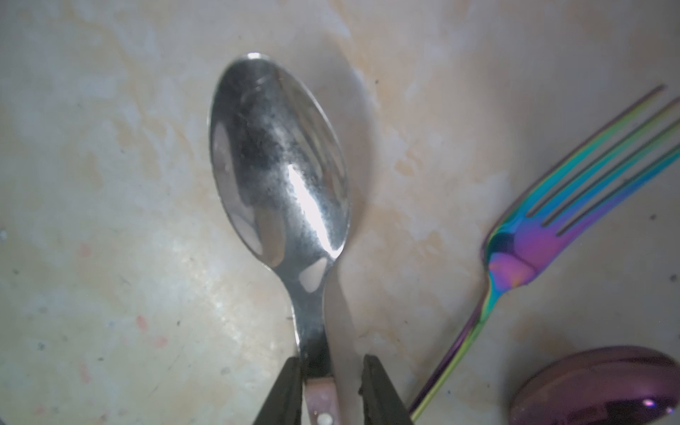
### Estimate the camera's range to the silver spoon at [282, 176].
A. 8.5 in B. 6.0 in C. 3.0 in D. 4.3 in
C

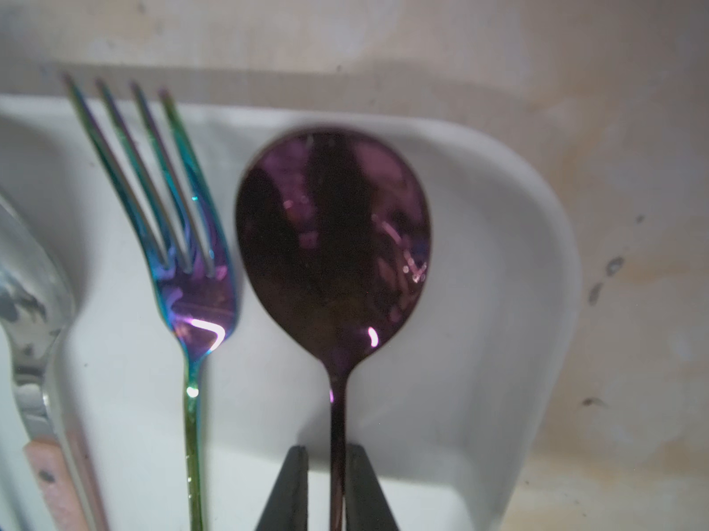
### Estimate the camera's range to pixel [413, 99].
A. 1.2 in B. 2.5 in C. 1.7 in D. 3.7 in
B

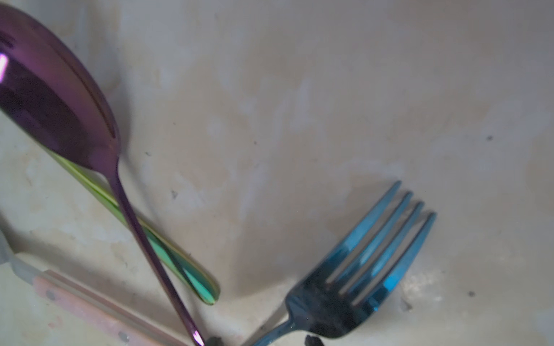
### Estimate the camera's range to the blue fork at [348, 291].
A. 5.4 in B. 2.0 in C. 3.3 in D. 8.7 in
C

